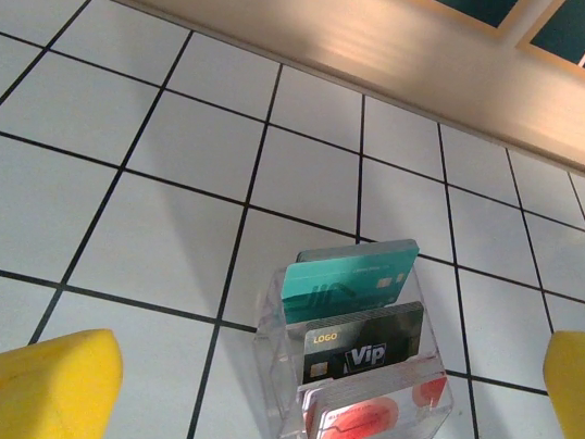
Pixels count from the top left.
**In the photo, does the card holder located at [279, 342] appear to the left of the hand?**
yes

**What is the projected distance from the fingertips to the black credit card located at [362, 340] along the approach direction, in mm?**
approximately 128 mm

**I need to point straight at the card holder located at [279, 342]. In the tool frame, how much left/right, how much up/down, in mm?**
left: 29 mm, down: 120 mm

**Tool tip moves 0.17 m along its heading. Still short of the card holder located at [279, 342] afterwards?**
no

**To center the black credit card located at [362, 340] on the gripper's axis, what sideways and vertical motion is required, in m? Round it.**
right: 0.02 m, down: 0.12 m

